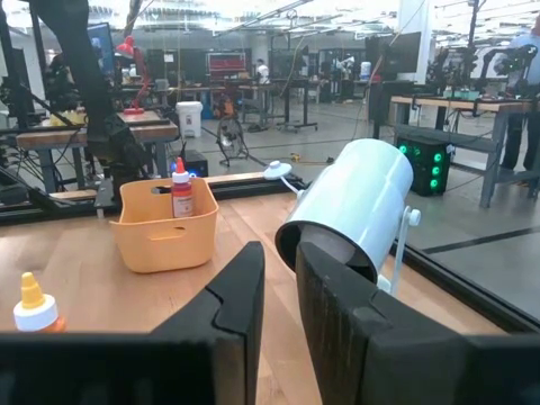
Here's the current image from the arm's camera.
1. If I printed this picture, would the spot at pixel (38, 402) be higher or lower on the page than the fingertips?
Lower
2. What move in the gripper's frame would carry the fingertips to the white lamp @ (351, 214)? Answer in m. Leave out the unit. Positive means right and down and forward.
+0.085, +0.076, +0.219
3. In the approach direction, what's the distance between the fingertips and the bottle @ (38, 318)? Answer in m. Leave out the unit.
0.113
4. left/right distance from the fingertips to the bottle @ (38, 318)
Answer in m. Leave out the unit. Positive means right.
-0.157
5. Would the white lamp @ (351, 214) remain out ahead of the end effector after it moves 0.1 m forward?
Yes
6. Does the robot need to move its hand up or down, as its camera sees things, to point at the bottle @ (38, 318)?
down
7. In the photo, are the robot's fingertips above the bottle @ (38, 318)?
Yes
